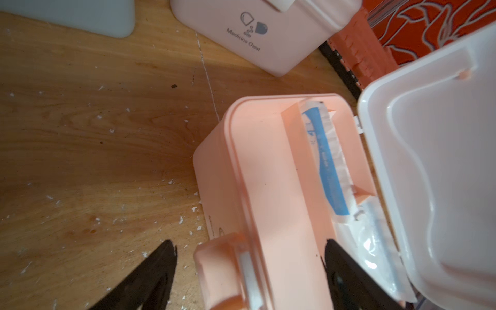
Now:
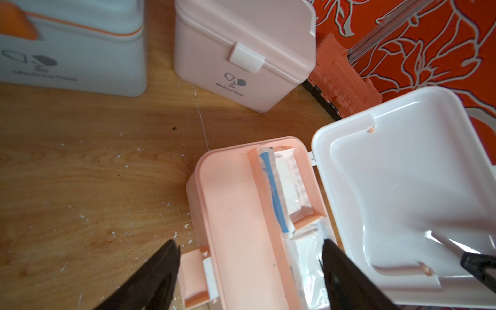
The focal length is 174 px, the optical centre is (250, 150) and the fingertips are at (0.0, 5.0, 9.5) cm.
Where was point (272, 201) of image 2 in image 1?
[320, 174]
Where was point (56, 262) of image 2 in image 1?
[13, 262]
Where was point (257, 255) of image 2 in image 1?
[298, 244]
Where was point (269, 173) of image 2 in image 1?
[319, 137]
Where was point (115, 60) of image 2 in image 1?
out of view
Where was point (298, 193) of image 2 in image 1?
[346, 166]
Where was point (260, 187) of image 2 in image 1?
[300, 156]
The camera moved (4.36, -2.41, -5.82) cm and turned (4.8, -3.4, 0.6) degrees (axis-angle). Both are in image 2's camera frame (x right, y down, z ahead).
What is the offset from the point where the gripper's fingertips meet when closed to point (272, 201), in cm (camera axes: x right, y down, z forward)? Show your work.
In image 1: (320, 174)
Lens distortion: small
Corrected for the turn = (320, 174) rotated by (-4.8, 3.4, -0.6) degrees = (334, 189)
Parallax in x = 334 - 272 = 62 px
Pixels from centre = 334 - 250 = 84 px
Depth = (focal length * move right - pixels from centre * move ahead) / parallax = (174 * 4.36 - 84 * (-5.82)) / 62 = (758.64 - (-488.88)) / 62 = 1247.52 / 62 = 20.1 cm
Right of the camera ≈ 2.5 cm
Down from the camera ≈ 5.6 cm
From the fingertips = (right, down, depth) - fingertips = (2.5, 5.6, 20.1) - (0.0, 5.0, 9.5) = (2.5, 0.6, 10.6) cm
Between the fingers? no
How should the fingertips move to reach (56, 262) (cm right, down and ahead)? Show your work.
In image 1: (13, 262)
Lens distortion: small
Corrected for the turn = (13, 262) rotated by (-4.8, 3.4, -0.6) degrees = (29, 277)
Parallax in x = 29 - 56 = -27 px
Pixels from centre = 29 - 250 = -221 px
Depth = (focal length * move right - pixels from centre * move ahead) / parallax = (174 * 4.36 - (-221) * (-5.82)) / (-27) = (758.64 - 1286.22) / (-27) = -527.58 / (-27) = 19.5 cm
Right of the camera ≈ -21.9 cm
Down from the camera ≈ 11.9 cm
From the fingertips = (right, down, depth) - fingertips = (-21.9, 11.9, 19.5) - (0.0, 5.0, 9.5) = (-21.9, 6.9, 10.0) cm
Between the fingers? no
